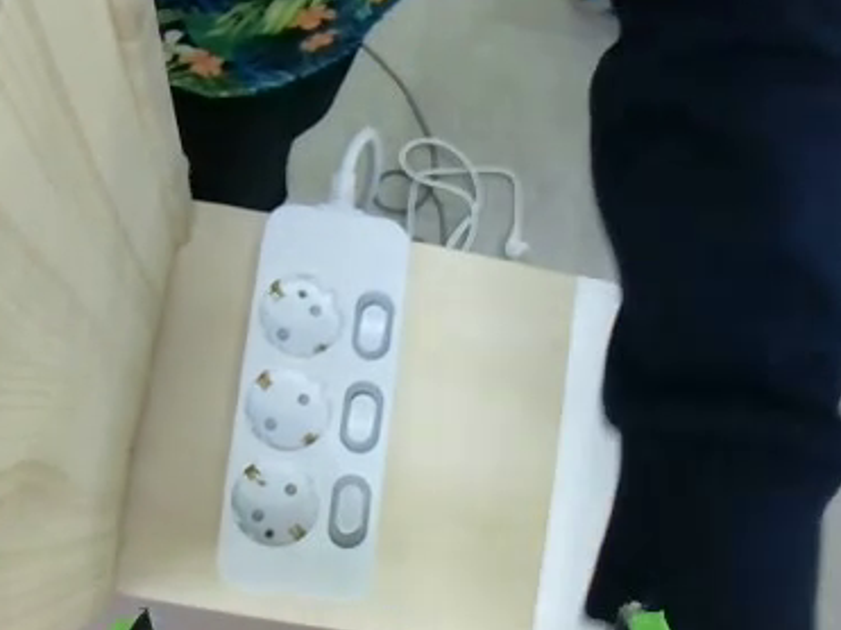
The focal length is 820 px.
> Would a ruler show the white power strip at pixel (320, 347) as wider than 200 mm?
no
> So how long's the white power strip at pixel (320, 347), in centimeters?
around 17.4 cm
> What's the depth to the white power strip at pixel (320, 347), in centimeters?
I'd say 36.6 cm.
